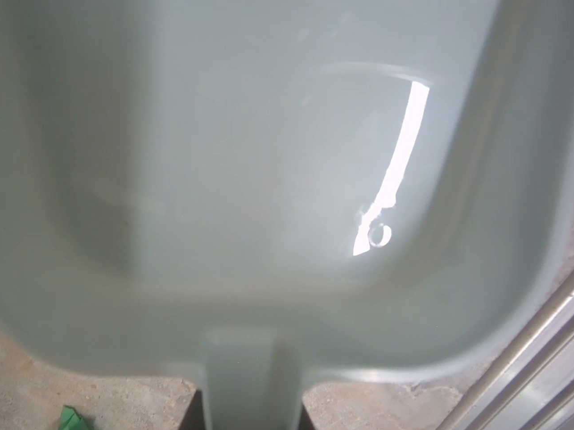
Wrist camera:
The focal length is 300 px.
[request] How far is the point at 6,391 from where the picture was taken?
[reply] 6.2 inches
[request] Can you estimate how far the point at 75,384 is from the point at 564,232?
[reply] 9.6 inches
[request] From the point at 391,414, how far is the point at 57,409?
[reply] 8.2 inches
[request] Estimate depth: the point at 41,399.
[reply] 6.4 inches
